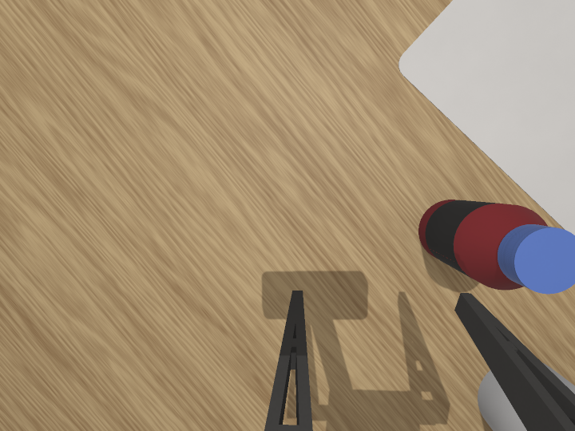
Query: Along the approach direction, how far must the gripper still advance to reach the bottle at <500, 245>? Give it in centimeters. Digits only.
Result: 2.7
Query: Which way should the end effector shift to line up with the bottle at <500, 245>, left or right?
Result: right
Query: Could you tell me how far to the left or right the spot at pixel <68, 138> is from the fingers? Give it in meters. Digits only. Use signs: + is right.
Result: -0.217
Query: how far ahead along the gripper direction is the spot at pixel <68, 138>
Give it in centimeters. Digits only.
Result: 15.6
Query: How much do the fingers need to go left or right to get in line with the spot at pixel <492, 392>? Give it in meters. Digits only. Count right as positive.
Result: 0.113
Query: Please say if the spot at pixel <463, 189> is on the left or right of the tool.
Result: right
